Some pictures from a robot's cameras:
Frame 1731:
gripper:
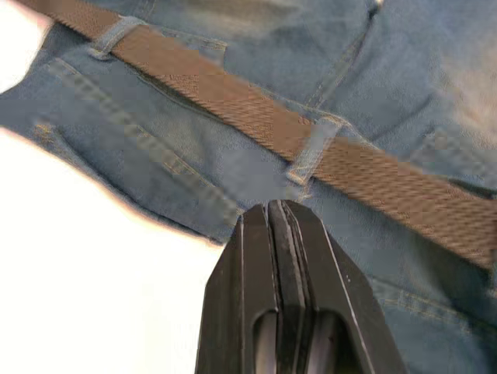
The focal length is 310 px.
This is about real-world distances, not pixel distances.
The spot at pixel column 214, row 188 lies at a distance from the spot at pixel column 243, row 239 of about 114 millimeters.
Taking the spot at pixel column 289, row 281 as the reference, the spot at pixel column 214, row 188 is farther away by 121 millimeters.
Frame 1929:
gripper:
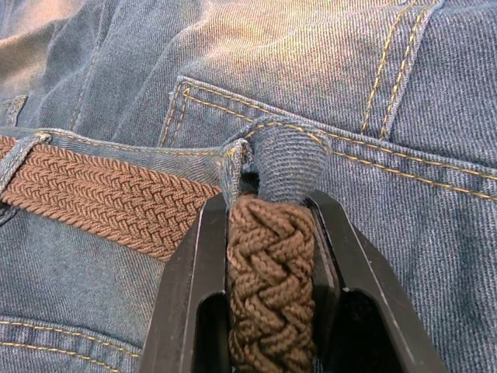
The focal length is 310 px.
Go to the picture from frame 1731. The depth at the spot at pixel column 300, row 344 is 60 millimeters.
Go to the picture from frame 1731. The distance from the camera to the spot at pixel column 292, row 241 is 70 millimeters.
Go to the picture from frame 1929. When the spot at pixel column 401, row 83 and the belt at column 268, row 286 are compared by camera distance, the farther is the spot at pixel column 401, row 83.
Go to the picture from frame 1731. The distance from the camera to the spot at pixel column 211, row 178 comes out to 185 millimeters.
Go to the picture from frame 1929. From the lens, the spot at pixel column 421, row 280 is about 82 millimeters away.
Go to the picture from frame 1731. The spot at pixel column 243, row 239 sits 70 millimeters from the camera.
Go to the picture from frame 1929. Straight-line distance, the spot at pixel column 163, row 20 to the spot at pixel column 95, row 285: 129 millimeters.
